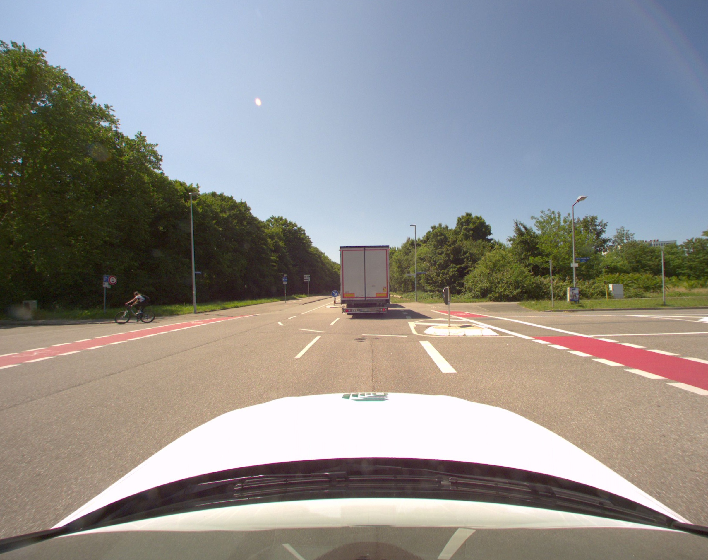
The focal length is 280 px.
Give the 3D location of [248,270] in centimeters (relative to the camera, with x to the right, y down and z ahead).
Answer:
(-1691, -143, 4608)

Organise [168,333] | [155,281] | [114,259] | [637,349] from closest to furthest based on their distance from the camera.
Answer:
[637,349], [168,333], [114,259], [155,281]

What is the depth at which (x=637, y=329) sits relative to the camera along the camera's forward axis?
8.69 meters

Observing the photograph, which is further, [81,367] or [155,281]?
[155,281]

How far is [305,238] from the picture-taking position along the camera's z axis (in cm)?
7547

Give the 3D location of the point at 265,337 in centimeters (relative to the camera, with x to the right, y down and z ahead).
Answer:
(-286, 185, 924)

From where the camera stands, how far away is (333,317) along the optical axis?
16239 mm

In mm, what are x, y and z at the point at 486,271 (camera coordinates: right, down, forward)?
(12270, -771, 25949)

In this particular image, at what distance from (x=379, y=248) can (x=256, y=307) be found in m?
16.8

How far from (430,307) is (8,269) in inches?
1271

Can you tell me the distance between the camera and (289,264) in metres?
62.7

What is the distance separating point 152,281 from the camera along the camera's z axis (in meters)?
29.6

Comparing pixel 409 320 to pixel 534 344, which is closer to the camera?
pixel 534 344

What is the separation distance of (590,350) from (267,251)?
2056 inches

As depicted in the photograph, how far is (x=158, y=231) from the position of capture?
3602cm

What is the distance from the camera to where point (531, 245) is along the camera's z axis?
28.6m

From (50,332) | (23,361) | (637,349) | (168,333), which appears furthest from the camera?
(50,332)

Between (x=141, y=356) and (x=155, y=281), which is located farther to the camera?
(x=155, y=281)

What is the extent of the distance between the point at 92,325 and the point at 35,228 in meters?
14.3

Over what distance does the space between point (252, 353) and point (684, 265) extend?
101101 millimetres

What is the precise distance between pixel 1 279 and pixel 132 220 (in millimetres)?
10045

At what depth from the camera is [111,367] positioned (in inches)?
238

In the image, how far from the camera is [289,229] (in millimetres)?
66480
